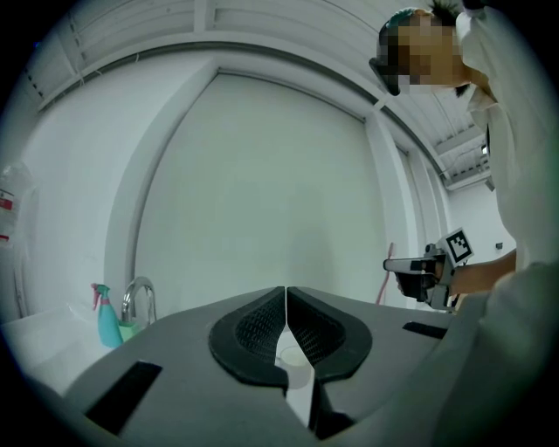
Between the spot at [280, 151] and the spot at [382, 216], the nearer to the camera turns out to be the spot at [280, 151].
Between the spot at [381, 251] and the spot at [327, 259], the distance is 53 centimetres.
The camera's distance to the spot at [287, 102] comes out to 83 centimetres.
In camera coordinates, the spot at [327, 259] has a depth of 67 centimetres.
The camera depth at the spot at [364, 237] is 80 centimetres.
